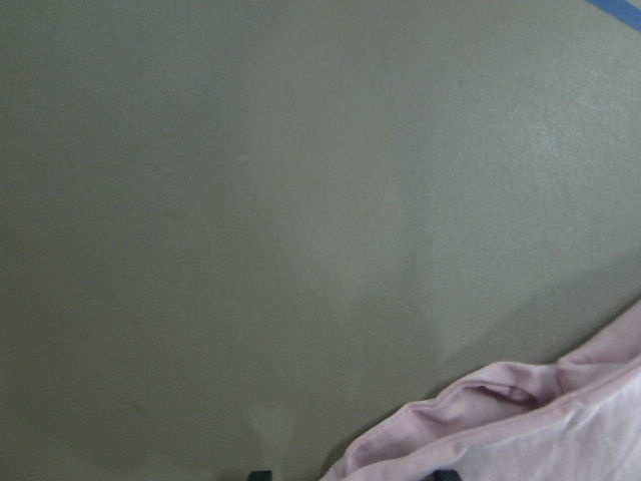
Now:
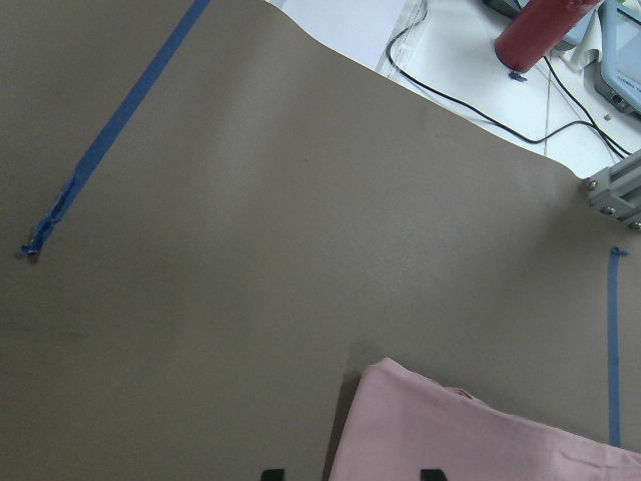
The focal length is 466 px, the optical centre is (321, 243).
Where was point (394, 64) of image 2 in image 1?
out of view
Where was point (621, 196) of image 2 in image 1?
out of view
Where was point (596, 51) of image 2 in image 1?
out of view
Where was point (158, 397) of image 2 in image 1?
out of view
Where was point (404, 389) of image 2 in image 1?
out of view
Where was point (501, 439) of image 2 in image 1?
out of view
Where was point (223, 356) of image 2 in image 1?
out of view
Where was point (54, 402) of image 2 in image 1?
out of view
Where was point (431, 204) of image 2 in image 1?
out of view
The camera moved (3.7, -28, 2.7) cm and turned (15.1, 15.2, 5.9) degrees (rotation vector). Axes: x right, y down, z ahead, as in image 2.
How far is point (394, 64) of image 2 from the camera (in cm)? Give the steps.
In image 1: out of view, so can't triangulate
Depth ≈ 56.5 cm
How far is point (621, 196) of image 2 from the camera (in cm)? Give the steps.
In image 1: out of view, so can't triangulate
Depth ≈ 40.0 cm
